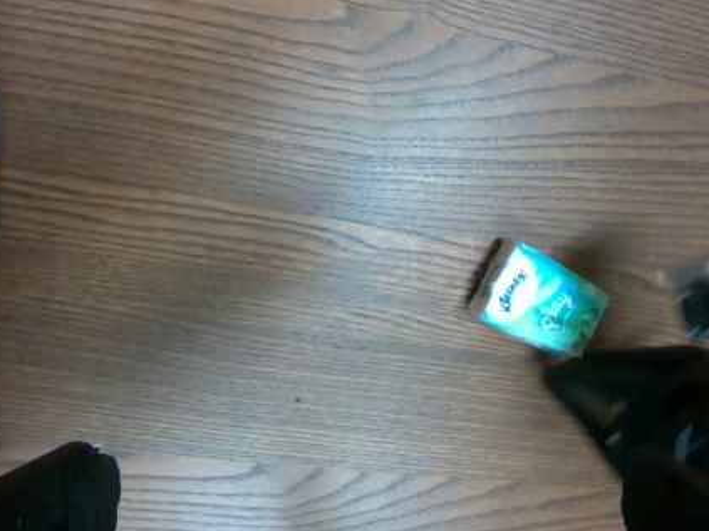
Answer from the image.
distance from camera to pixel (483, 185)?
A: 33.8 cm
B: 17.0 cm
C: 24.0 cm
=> A
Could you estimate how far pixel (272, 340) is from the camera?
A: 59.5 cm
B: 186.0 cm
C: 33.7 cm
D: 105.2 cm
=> C
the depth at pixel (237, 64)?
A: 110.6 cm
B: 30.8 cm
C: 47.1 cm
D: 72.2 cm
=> B
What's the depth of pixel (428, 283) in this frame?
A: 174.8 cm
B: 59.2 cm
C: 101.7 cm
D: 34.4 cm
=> D
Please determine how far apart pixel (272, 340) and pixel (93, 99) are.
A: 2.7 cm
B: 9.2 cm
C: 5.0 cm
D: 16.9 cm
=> D
